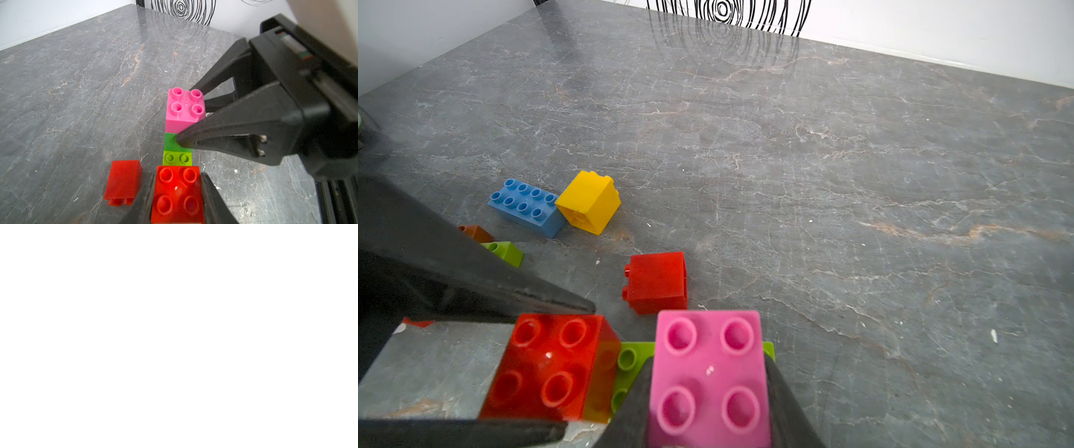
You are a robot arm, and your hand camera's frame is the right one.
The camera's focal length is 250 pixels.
Which object, the pink four-stud brick at pixel (708, 380) or point (589, 182), has more distance to the camera? Point (589, 182).
Which one is farther, camera-wise: point (790, 120) or point (818, 199)? Point (790, 120).
Camera-to-point (485, 370) range? 17.0 cm.
